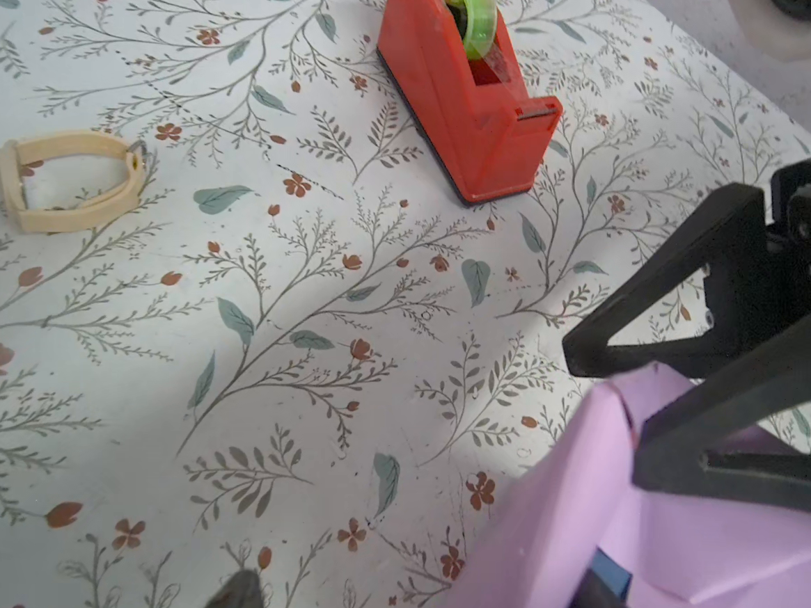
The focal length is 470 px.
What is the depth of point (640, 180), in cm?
38.9
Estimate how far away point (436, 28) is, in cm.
29.7
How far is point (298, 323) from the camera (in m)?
0.255
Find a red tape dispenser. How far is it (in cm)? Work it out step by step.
Pixel: (447, 52)
Edge pixels: (409, 105), (511, 46)
Apparent size = √((511 − 409)² + (105 − 46)²) = 118 px
Physical size ≈ 7.7 cm
Depth = focal length × physical size ÷ apparent size = 470 × 7.7 ÷ 118 = 30.7 cm
